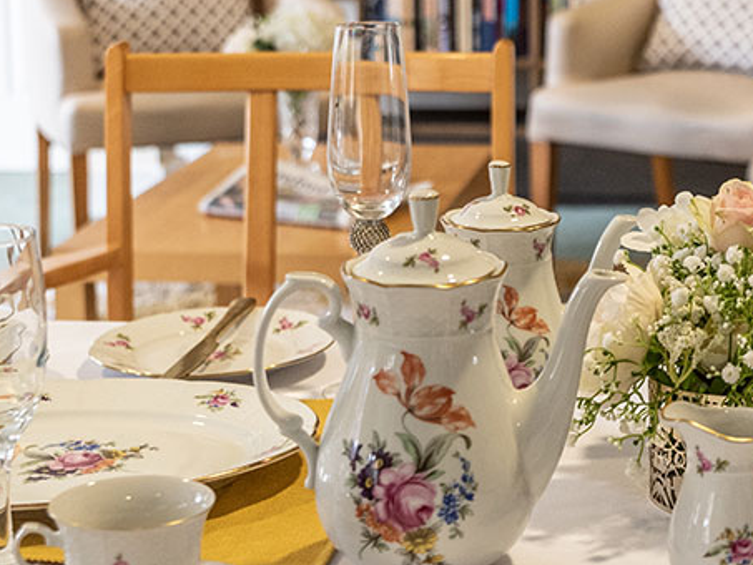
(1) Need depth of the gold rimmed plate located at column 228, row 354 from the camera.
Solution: Its depth is about 1.89 metres.
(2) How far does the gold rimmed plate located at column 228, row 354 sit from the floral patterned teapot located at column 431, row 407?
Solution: Around 0.50 metres.
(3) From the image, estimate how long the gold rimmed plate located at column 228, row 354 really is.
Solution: Estimated 0.19 metres.
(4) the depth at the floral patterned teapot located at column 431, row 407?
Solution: It's 1.43 metres away.
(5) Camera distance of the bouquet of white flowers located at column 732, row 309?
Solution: 1.53 metres from the camera.
